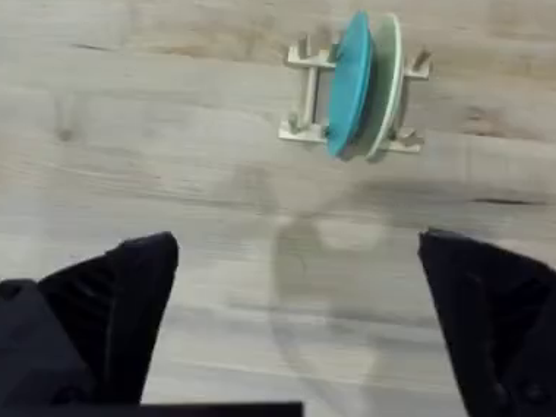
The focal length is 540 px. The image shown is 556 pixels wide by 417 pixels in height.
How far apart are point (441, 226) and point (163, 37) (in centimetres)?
30.9

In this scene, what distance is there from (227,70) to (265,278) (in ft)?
0.639

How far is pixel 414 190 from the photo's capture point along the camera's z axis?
1.587 ft

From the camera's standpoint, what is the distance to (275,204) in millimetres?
491

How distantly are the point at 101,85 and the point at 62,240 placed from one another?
0.148 m

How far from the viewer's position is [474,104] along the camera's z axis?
18.97 inches

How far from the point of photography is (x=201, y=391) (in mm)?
492

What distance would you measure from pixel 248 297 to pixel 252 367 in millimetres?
64

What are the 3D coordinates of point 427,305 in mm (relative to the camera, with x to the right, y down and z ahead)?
(136, 88, 481)

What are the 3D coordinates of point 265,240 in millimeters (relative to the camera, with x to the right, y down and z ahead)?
(-11, 30, 491)

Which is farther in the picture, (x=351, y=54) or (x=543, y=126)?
(x=543, y=126)

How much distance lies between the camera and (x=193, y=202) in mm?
495

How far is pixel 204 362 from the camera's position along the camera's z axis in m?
0.493

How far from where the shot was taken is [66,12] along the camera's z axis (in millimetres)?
505

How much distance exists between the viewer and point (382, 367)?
1.585 ft

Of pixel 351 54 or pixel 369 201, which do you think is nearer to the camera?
pixel 351 54

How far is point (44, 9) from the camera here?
1.661 ft

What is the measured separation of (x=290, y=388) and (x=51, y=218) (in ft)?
0.885

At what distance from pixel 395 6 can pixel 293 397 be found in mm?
370

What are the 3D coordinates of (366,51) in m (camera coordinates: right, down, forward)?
(0.062, -0.109, 0.371)
